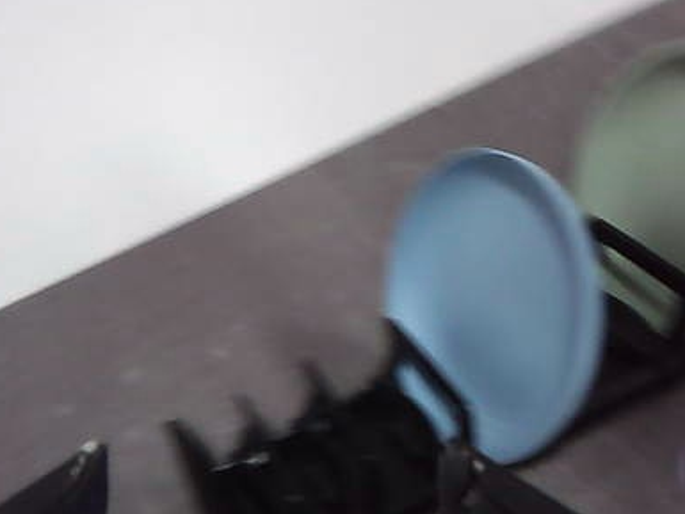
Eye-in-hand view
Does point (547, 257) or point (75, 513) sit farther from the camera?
Out of point (547, 257) and point (75, 513), the one further from the camera is point (547, 257).

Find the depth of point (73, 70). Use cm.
The camera sees point (73, 70) at a depth of 75.7 cm.

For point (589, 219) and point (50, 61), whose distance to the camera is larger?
Of point (589, 219) and point (50, 61), the more remote from the camera is point (50, 61).

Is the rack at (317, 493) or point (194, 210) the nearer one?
Looking at the rack at (317, 493) and point (194, 210), what sits nearer the lens is the rack at (317, 493).

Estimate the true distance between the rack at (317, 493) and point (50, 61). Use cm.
The estimated distance from point (50, 61) to the rack at (317, 493) is 47.5 cm.

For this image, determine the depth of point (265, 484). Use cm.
Looking through the camera, point (265, 484) is about 54.6 cm away.

